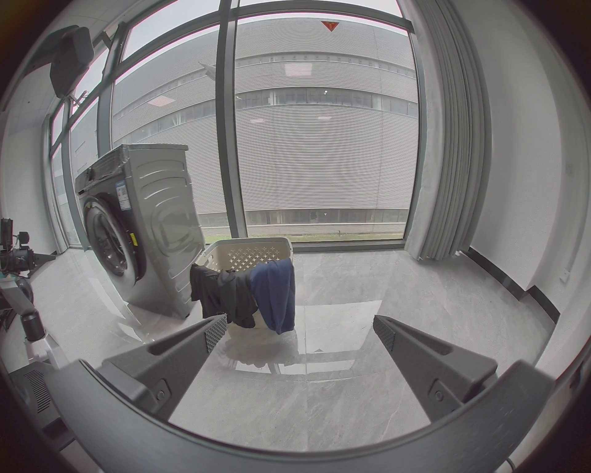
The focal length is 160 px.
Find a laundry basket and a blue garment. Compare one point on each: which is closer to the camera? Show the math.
Laundry basket: at (237, 253), depth ≈ 76.2 cm
Blue garment: at (271, 280), depth ≈ 49.5 cm
Comparison: 49.5 < 76.2
Closer to the camera: blue garment
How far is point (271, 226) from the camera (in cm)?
129.6
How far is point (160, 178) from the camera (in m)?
0.535
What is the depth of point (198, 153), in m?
1.019
